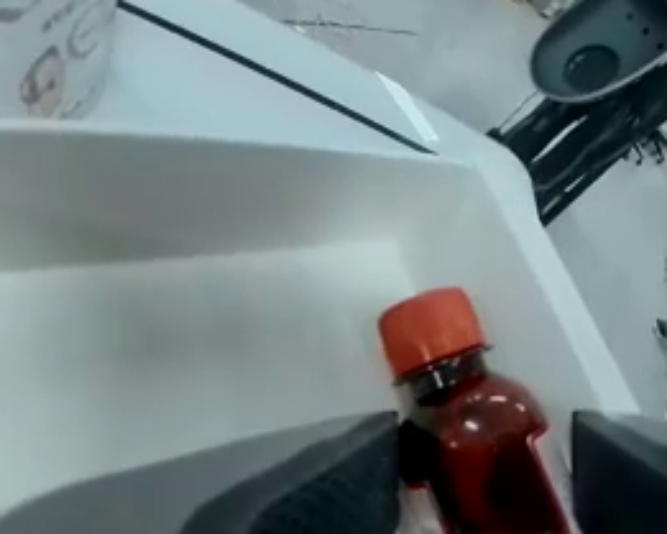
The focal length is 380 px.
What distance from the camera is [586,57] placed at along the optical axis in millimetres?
779

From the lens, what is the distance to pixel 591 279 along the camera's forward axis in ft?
5.768

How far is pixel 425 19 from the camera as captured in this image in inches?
86.43

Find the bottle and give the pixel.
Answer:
(486,481)

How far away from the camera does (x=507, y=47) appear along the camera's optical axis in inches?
105.41

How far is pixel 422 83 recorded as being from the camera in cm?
180.3

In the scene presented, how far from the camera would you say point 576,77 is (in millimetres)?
801

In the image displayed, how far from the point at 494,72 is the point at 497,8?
1.552 m

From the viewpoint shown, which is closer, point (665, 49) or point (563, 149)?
point (665, 49)

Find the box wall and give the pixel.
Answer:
(49, 221)

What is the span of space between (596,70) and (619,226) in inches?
75.60

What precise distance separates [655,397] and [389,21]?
8.600ft

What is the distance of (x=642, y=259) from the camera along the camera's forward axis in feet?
6.922

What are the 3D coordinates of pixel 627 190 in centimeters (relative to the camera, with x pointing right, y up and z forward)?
(239.5, 62.7, 250.9)

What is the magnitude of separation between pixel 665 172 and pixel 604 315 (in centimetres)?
330.2

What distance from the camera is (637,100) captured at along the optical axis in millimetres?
794

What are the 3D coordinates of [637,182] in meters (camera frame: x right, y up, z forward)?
(2.724, 0.762, 2.702)

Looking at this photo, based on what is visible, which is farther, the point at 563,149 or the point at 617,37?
the point at 563,149
